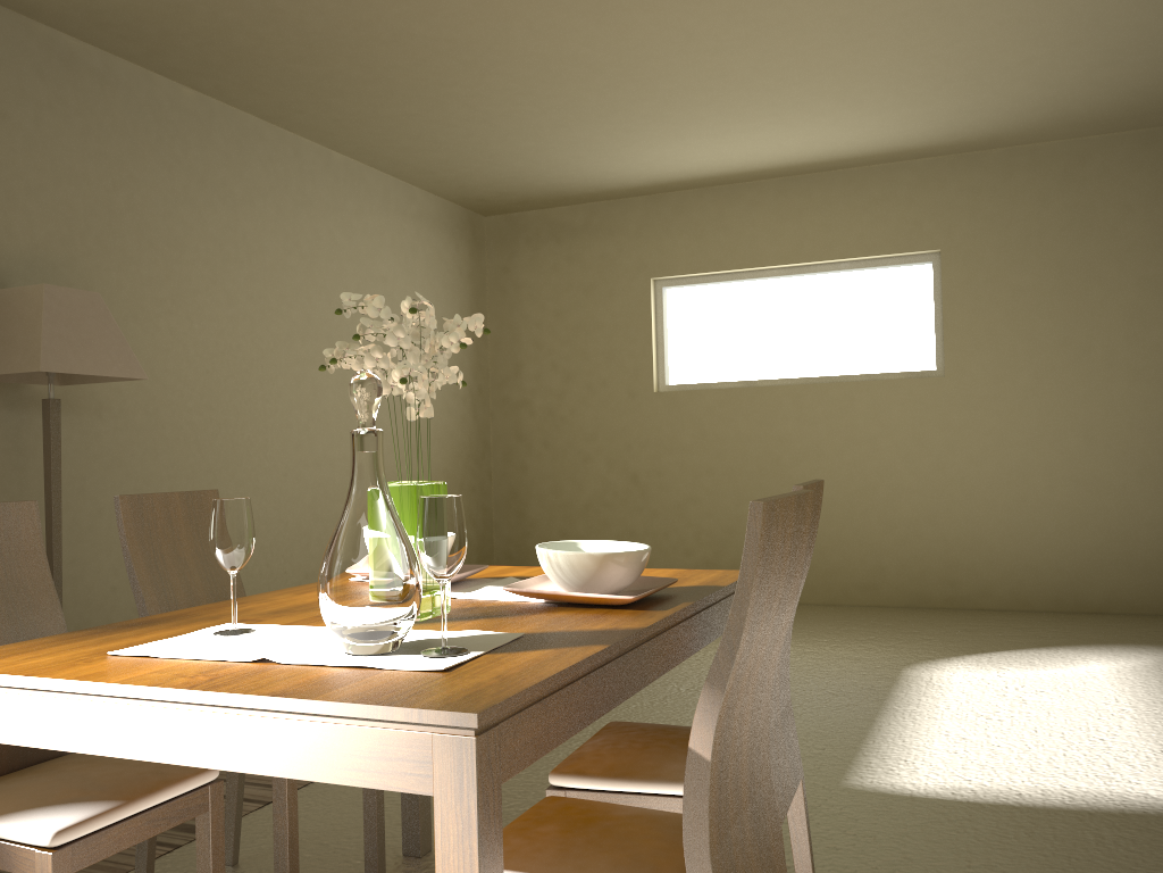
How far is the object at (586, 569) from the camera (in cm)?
203.0
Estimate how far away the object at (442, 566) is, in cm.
149.4
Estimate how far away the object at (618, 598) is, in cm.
203.1
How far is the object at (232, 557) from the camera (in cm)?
173.9
